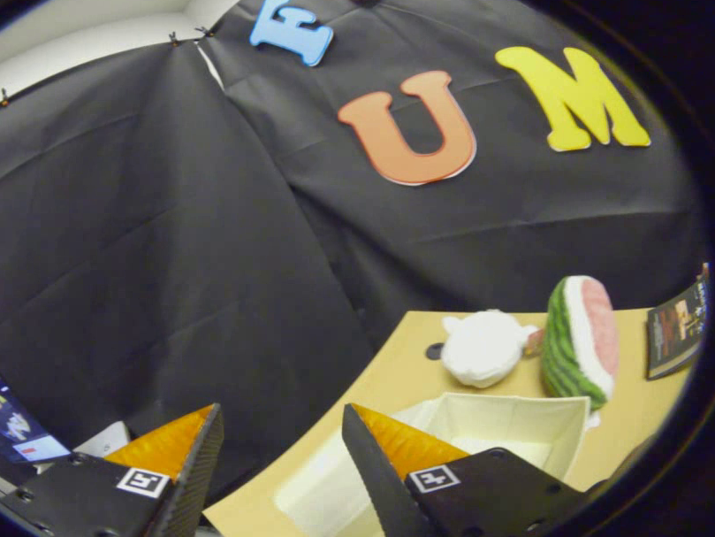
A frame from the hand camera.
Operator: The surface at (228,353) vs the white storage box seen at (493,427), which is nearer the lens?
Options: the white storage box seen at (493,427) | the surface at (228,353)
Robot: the white storage box seen at (493,427)
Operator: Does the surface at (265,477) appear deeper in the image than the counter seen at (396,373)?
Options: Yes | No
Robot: No
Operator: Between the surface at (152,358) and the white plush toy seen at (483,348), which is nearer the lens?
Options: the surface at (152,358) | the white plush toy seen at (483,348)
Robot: the white plush toy seen at (483,348)
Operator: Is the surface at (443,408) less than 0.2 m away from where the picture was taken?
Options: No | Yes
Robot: No
